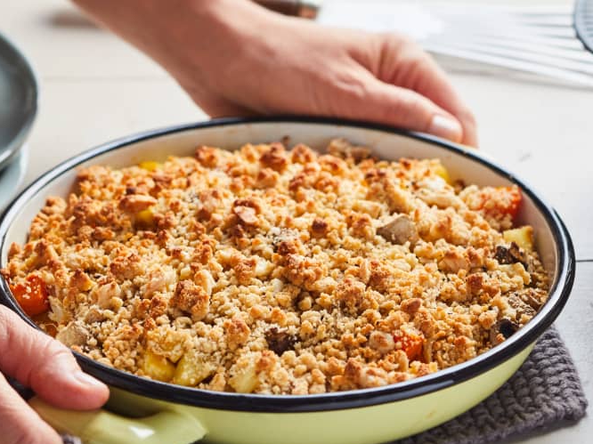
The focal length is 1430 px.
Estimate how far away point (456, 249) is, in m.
0.69
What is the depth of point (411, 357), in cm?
64.2
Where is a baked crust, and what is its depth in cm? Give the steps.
Pixel: (279, 270)
Edge pixels: (7, 265), (546, 278)
Apparent span = sqrt((546 - 7)**2 + (278 - 265)**2) = 539 px
Real span ~ 25.8 cm
Depth = focal length * real span / apparent span = 1430 * 25.8 / 539 = 68.4 cm
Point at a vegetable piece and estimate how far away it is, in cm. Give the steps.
Pixel: (31, 295)
Edge pixels: (25, 279), (39, 313)
Apparent span = sqrt((39 - 25)**2 + (313 - 279)**2) = 37 px
Real span ~ 1.8 cm
Depth = focal length * real span / apparent span = 1430 * 1.8 / 37 = 69.6 cm
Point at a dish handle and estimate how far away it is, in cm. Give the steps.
Pixel: (125, 432)
Edge pixels: (34, 409), (201, 438)
Apparent span = sqrt((201 - 34)**2 + (438 - 409)**2) = 169 px
Real span ~ 7.1 cm
Depth = focal length * real span / apparent span = 1430 * 7.1 / 169 = 60.1 cm
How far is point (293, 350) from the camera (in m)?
0.64
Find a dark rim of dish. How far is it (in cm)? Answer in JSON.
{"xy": [297, 401], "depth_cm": 59.3}
